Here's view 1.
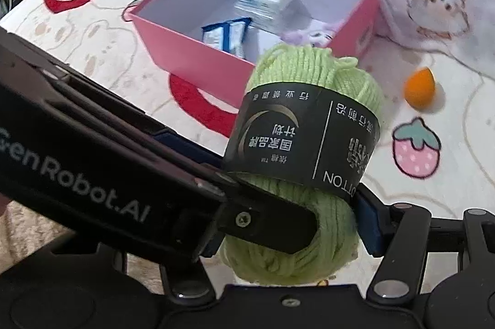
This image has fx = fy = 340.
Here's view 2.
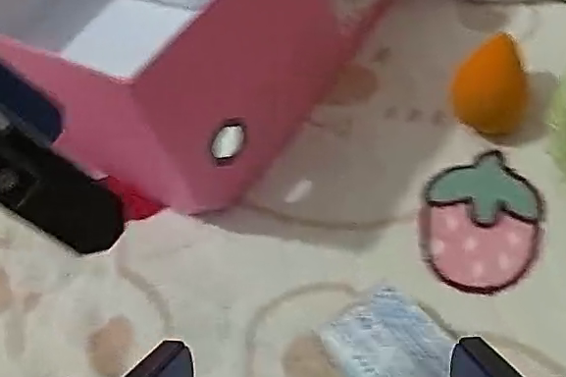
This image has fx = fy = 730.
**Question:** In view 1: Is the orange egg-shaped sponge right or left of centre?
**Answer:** right

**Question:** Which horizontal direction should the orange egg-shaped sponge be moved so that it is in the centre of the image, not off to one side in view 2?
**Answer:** left

